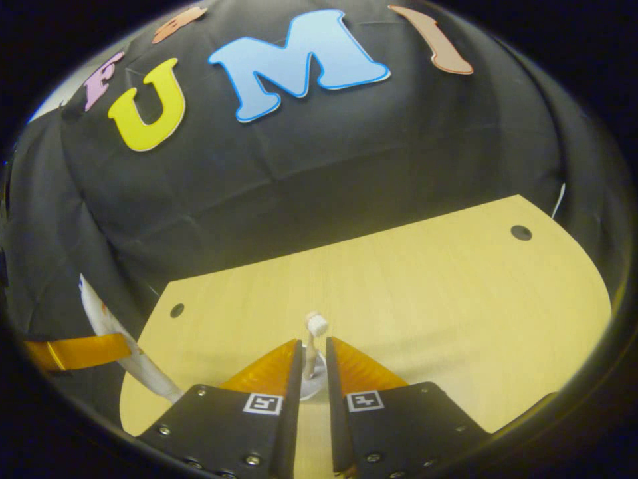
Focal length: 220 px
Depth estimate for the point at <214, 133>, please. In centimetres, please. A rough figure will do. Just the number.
40
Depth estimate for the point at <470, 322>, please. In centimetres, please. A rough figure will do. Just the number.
22
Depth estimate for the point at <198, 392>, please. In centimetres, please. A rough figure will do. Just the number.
6
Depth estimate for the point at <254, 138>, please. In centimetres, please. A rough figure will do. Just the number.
41
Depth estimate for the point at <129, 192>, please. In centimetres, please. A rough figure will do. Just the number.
48
